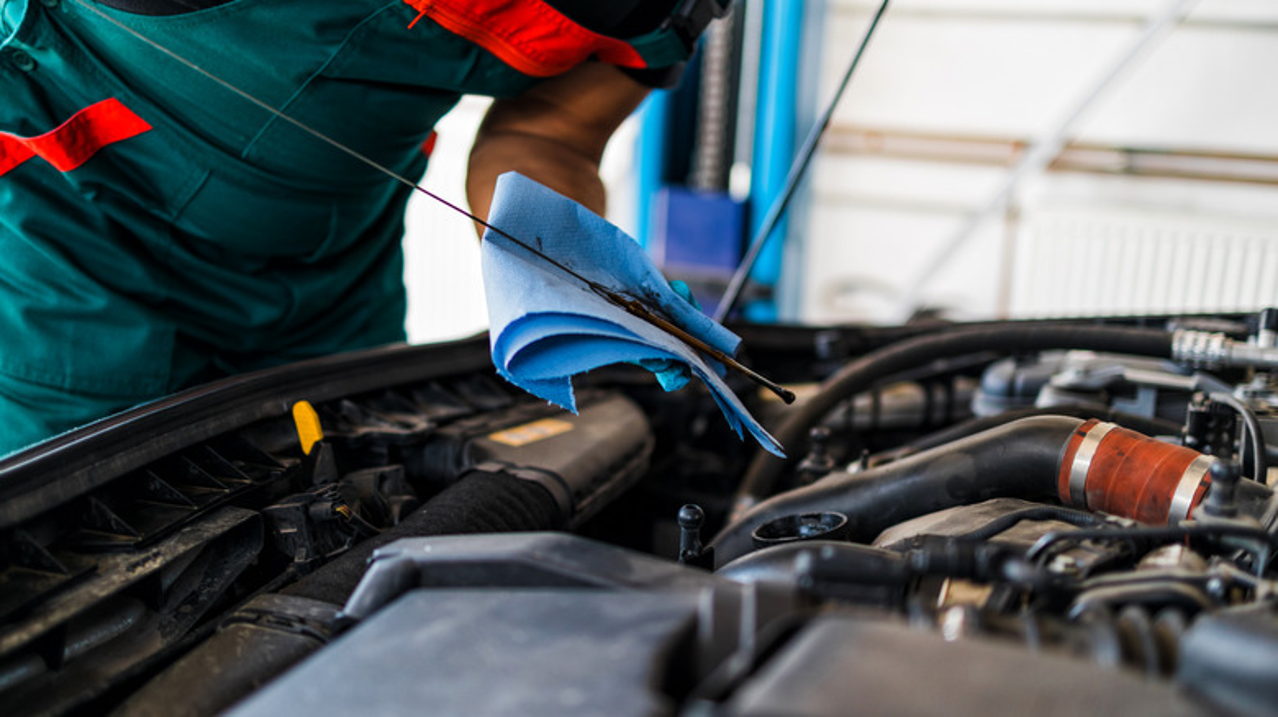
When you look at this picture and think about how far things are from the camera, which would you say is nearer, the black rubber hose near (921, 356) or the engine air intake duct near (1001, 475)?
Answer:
engine air intake duct
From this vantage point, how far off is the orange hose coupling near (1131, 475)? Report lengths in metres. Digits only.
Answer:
0.658
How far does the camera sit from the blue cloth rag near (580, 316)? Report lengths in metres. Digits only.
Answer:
0.630
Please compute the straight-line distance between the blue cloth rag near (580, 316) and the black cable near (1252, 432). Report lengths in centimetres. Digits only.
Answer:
41.9
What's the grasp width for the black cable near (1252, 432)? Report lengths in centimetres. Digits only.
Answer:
0.8
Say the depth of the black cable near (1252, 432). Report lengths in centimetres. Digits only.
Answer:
71.6
